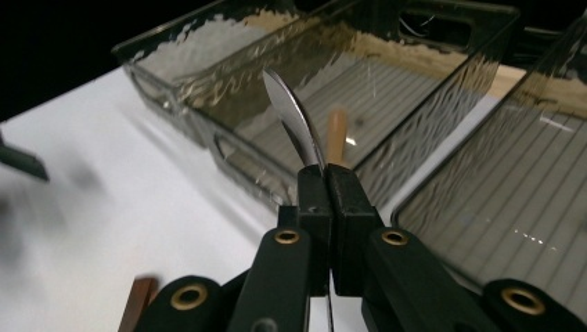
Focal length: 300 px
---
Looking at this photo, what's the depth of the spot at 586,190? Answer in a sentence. The spot at 586,190 sits about 0.213 m away.
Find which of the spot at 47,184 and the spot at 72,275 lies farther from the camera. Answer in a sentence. I think the spot at 47,184.
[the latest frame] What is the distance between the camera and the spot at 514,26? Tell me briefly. Roughly 0.260 m.
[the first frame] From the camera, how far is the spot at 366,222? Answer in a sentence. The spot at 366,222 sits about 0.074 m away.
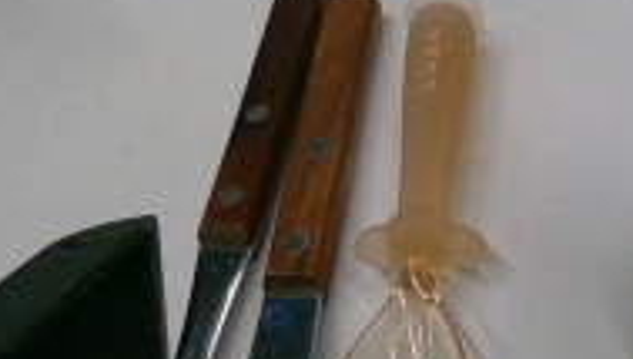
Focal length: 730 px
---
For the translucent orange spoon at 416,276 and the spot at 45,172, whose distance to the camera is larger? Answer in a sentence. The more distant is the spot at 45,172.
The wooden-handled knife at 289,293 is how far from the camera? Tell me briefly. 0.152 m, roughly.
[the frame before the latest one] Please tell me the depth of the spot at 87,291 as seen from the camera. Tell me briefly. Approximately 0.223 m.
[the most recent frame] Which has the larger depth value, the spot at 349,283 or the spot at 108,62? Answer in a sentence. I think the spot at 108,62.
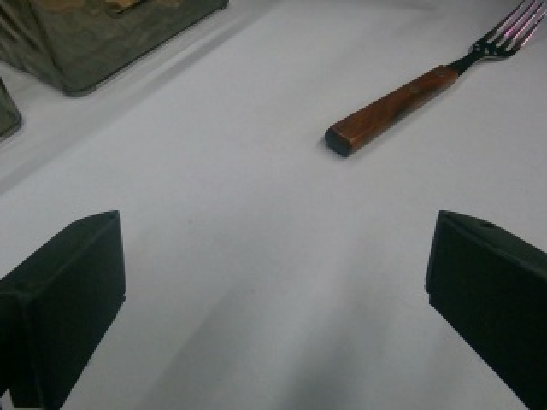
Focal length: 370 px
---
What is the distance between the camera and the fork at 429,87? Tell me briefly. Roughly 0.210 m from the viewpoint.
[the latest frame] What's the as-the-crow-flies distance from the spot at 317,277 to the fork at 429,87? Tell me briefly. Approximately 0.134 m.
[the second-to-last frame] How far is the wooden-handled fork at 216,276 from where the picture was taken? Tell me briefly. Close to 0.160 m.
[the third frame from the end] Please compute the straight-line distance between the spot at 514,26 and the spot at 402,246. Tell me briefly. About 0.292 m.
